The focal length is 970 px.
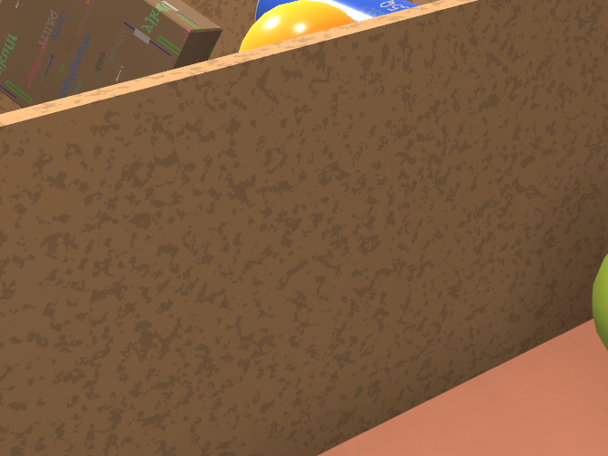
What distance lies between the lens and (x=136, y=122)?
29.5cm

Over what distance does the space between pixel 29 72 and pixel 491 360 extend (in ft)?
0.784

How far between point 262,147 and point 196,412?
3.94 inches

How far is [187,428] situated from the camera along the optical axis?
351 mm

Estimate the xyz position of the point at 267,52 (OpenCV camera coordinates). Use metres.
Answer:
(-0.012, -0.057, 0.315)

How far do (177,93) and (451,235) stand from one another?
0.464 ft

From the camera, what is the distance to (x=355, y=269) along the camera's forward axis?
1.207ft

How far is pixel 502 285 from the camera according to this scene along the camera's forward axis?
0.420m

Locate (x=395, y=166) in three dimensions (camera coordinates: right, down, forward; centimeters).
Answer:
(3.4, -2.3, 36.0)

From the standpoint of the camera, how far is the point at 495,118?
37.9 cm

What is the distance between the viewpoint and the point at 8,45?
0.421 metres

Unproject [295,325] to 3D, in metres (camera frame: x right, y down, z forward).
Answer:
(-0.003, 0.036, 0.362)

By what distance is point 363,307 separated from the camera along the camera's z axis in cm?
37.8

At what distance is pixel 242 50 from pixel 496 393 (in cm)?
18.4

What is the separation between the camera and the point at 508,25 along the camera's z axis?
0.365 m

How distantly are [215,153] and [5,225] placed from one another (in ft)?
0.230

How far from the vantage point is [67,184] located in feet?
0.951
